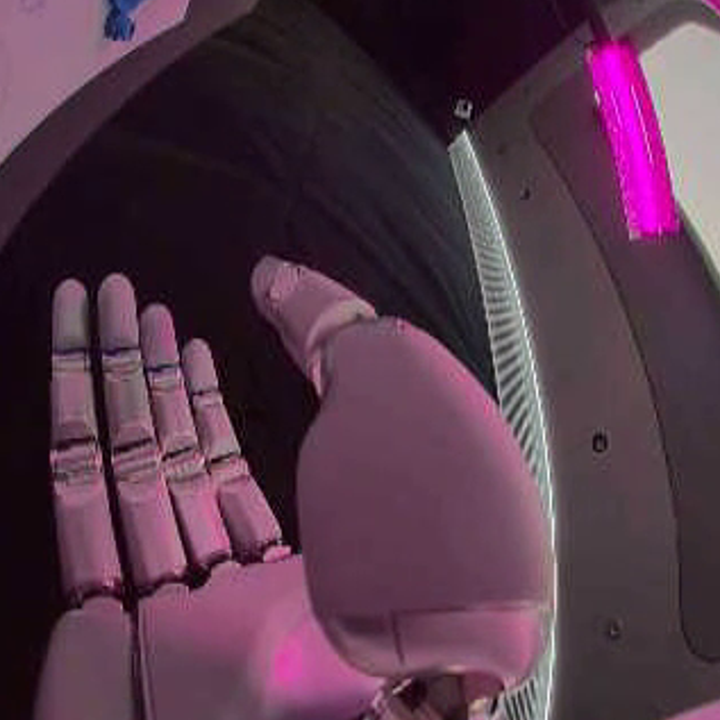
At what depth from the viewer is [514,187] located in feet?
7.996

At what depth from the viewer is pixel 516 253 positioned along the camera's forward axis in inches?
89.58

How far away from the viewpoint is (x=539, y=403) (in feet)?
6.005

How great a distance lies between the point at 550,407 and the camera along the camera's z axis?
176.5 centimetres

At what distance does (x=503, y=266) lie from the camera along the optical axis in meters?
2.318

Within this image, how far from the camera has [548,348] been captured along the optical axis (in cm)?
188.3

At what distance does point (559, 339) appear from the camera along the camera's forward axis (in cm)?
183.4

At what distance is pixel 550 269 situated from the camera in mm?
2011
